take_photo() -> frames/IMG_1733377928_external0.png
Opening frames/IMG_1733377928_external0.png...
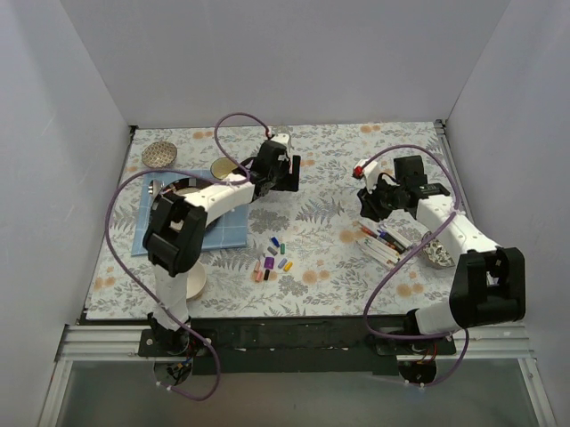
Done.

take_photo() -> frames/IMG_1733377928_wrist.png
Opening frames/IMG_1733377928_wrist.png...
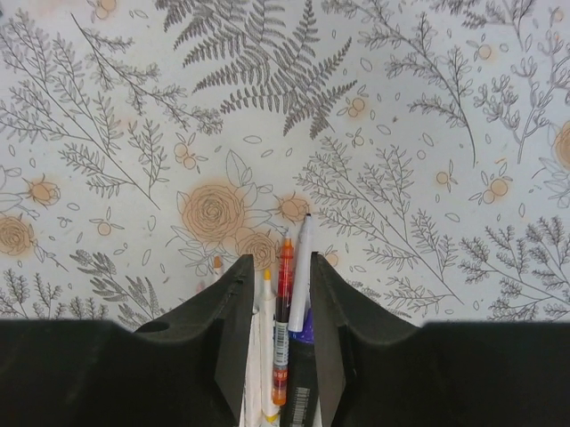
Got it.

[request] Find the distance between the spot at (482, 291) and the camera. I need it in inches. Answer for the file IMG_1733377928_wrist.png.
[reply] 10.0 in.
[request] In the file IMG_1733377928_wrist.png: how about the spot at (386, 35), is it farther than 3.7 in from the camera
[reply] Yes.
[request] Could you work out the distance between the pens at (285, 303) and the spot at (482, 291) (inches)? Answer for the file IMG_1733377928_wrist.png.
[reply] 5.7 in.
